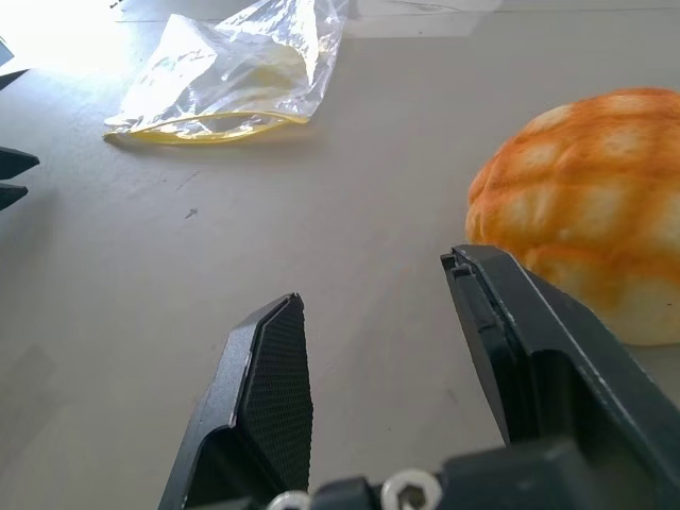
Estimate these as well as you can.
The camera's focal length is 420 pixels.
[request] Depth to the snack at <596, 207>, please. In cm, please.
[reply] 10.4 cm
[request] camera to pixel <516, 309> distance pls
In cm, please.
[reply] 6.5 cm
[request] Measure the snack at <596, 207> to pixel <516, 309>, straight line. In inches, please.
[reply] 2.3 in
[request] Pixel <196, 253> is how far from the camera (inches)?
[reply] 8.2 in
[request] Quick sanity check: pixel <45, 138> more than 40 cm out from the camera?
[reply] no
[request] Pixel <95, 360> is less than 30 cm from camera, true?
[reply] yes
